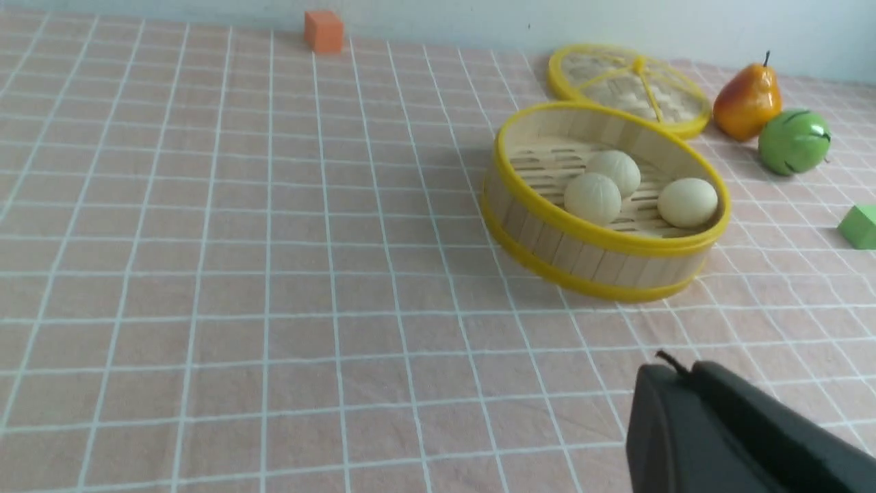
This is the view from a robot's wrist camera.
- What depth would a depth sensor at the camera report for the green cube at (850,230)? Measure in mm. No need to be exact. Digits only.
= 681
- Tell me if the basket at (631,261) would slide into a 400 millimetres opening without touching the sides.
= Yes
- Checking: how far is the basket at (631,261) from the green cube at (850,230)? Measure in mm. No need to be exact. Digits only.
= 347
